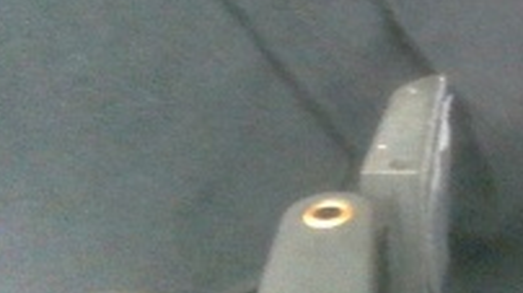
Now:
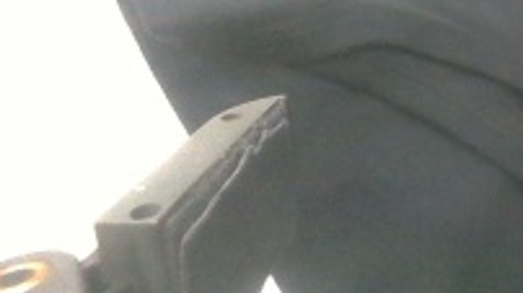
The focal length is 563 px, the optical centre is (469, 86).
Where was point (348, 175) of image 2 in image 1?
[22, 62]
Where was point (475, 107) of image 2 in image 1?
out of view
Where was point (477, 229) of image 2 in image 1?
[220, 123]
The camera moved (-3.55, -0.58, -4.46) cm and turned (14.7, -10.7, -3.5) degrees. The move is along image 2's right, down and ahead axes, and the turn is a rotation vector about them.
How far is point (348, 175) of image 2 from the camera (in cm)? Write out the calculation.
In image 1: (22, 62)
Lens distortion: too large to triangulate
Depth by eye ≈ 18.1 cm
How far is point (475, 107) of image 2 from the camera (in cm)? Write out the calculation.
In image 1: out of view, so can't triangulate
Depth by eye ≈ 20.1 cm
